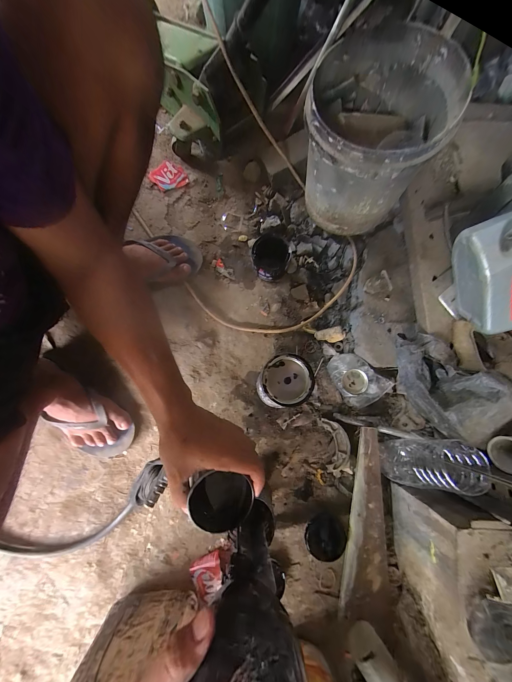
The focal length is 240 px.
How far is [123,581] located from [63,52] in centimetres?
82.9

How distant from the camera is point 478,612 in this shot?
1.137 feet

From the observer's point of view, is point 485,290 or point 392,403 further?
point 392,403

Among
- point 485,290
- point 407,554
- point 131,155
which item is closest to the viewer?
point 131,155

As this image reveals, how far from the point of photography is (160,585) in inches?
20.40

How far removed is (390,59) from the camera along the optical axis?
469mm

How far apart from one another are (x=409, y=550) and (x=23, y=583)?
31.16 inches

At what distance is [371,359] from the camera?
1.909 ft

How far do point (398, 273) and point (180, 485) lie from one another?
0.656 m

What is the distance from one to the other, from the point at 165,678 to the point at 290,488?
441 mm

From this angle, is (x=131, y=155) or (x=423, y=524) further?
(x=423, y=524)

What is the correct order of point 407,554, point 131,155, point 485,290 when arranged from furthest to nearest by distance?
1. point 407,554
2. point 485,290
3. point 131,155

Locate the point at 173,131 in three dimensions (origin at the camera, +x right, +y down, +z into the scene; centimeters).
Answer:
(-22.4, -56.6, 65.4)

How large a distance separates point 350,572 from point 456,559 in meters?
0.209

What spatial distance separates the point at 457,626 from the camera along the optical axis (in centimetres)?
35.5

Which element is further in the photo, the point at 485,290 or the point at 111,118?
the point at 485,290

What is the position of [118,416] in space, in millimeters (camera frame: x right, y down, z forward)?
(-305, 168, 536)

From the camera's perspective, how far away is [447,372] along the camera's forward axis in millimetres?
480

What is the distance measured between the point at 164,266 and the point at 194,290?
0.304ft

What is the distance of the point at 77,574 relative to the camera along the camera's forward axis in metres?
0.510

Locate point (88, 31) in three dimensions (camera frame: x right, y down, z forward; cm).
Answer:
(-14.0, -25.8, 20.2)

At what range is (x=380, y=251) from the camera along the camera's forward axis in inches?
24.04

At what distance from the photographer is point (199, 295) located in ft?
2.126
